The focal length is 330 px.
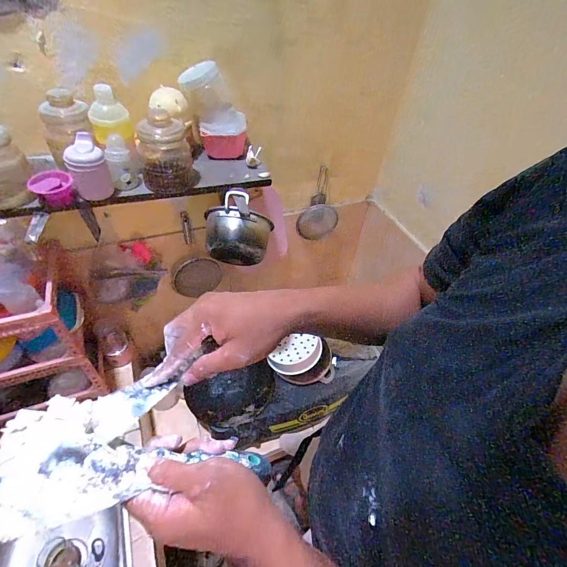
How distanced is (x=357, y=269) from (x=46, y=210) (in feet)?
3.284

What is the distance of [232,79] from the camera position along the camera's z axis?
733 millimetres

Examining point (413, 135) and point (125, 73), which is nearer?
point (125, 73)

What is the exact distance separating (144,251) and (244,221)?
418 millimetres

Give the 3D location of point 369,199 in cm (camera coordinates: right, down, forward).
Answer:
(29.2, -28.5, 111.3)

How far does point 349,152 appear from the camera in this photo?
0.946m

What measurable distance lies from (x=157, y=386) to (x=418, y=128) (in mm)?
835

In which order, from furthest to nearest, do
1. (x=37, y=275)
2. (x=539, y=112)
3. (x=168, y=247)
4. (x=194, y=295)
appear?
(x=194, y=295)
(x=168, y=247)
(x=37, y=275)
(x=539, y=112)

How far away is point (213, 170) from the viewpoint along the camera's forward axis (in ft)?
2.495

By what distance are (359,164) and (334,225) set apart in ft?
0.756

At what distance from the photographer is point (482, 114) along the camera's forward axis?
0.758 metres

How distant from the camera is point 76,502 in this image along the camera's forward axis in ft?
0.695

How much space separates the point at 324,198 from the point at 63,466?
1.004m

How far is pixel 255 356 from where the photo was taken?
292mm

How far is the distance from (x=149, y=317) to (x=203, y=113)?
2.236ft

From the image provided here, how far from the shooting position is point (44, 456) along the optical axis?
0.746 ft

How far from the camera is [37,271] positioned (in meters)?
0.856

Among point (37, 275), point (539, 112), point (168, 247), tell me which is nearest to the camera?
point (539, 112)

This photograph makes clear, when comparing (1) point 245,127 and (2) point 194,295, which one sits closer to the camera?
(1) point 245,127

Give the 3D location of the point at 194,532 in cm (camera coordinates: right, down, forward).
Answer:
(-6.1, 17.0, 22.4)

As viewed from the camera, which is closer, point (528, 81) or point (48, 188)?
point (48, 188)

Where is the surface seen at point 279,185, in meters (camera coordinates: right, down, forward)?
(-0.012, -0.300, 1.001)

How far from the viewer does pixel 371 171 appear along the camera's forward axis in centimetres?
103.8
